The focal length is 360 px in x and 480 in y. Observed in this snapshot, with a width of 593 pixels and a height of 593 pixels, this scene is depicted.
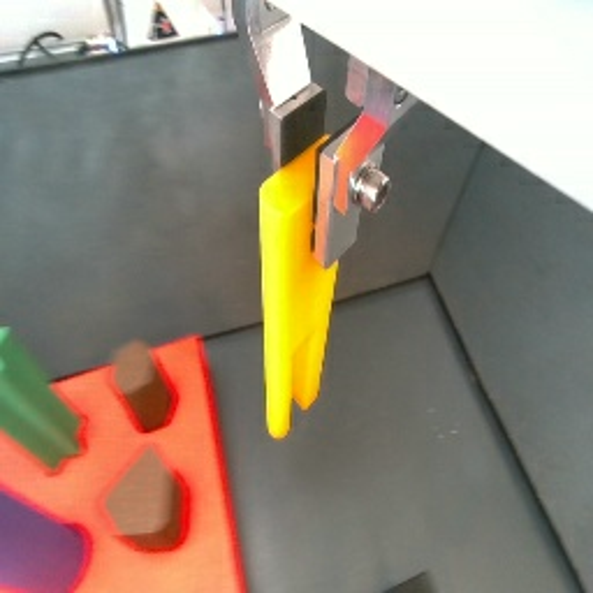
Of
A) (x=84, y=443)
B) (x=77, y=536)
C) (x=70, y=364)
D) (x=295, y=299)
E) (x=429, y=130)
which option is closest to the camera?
(x=295, y=299)

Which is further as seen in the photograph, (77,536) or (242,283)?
(242,283)

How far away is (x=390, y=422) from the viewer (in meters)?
0.34

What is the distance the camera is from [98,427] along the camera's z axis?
28.7 cm

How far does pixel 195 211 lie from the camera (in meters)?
0.35

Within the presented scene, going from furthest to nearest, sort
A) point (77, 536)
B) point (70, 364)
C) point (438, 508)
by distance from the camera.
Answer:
point (70, 364)
point (438, 508)
point (77, 536)

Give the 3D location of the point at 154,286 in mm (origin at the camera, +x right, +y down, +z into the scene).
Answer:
(-133, -9, 357)

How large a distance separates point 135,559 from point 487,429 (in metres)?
0.31

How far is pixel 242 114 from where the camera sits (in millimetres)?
348

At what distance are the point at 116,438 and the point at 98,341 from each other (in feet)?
0.33

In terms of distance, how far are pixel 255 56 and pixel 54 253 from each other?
0.987 ft

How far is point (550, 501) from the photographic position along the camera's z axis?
0.29 m

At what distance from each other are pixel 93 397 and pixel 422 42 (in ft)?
1.02

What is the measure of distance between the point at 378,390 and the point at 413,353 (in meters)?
0.05

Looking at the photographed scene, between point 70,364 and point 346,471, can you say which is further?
point 70,364

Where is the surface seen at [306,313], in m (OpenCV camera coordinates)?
(0.008, 0.005, 0.174)

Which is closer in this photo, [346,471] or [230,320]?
[346,471]

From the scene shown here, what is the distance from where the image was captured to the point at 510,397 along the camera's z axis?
327 mm

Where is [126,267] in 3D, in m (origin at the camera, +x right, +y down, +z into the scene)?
(-0.158, -0.023, 0.349)

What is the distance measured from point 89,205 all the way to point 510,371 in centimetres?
40.7

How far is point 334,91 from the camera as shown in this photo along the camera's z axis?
0.36m

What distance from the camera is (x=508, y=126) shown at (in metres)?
0.07

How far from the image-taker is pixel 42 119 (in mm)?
318
